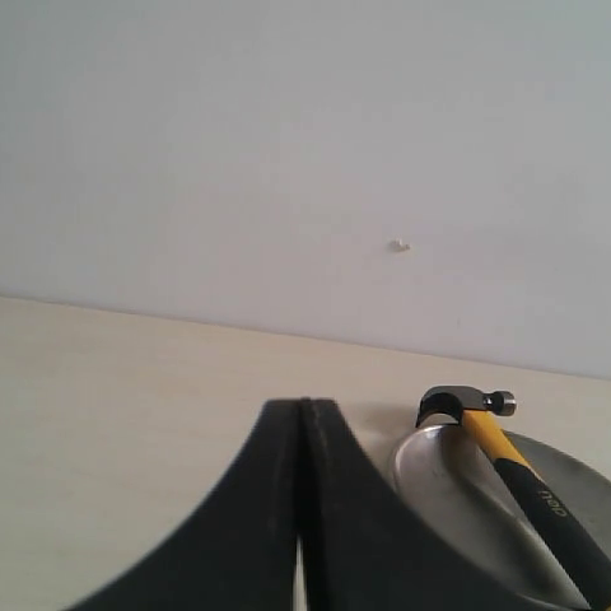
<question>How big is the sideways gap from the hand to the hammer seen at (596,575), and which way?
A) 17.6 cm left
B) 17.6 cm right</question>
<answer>B</answer>
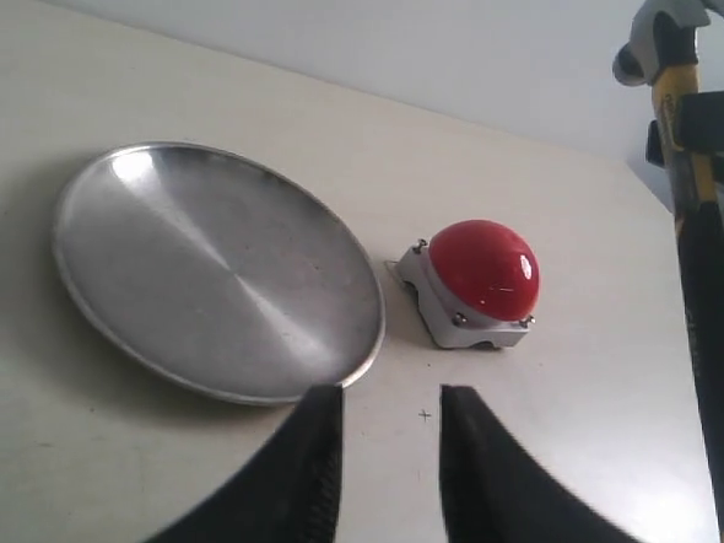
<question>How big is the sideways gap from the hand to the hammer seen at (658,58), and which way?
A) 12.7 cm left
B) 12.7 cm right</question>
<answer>B</answer>
